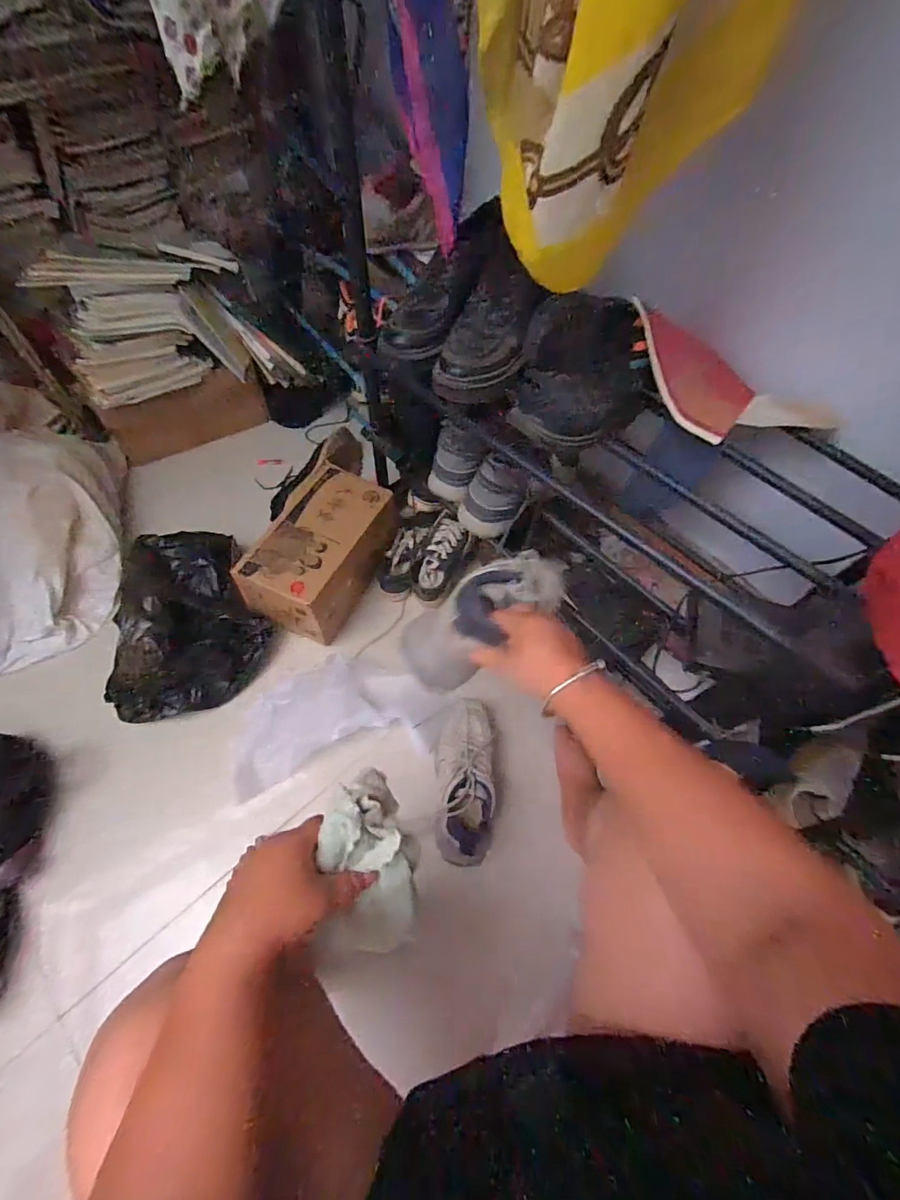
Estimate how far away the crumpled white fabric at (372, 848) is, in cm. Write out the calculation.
Edge pixels: (370, 769), (373, 954)
Actual size ~ 16.2 cm
Apparent size = sqrt((373 - 370)**2 + (954 - 769)**2) = 185 px
Focal length ~ 470 px
Depth = focal length * actual size / apparent size = 470 * 16.2 / 185 = 41.2 cm
